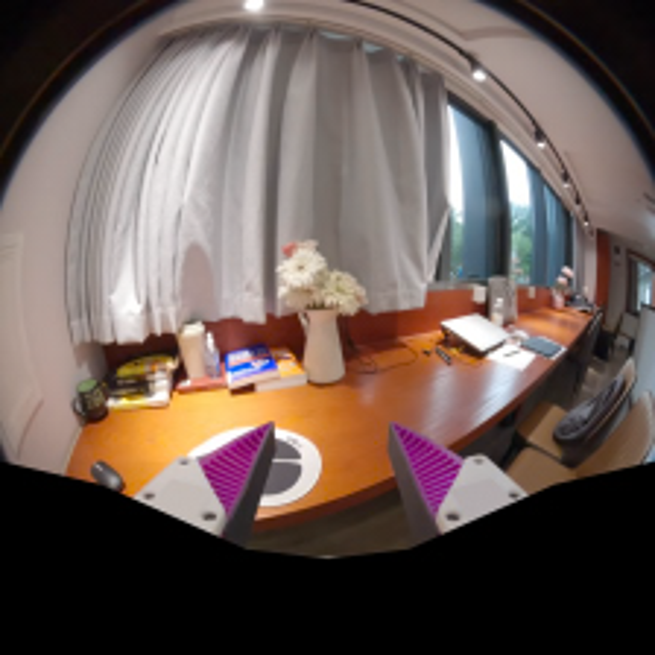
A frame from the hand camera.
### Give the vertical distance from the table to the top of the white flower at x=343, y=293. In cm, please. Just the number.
30.8

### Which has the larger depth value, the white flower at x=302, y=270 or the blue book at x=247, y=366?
blue book

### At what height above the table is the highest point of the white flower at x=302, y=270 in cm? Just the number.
36.9

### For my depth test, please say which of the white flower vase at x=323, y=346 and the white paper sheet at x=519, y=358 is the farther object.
white paper sheet

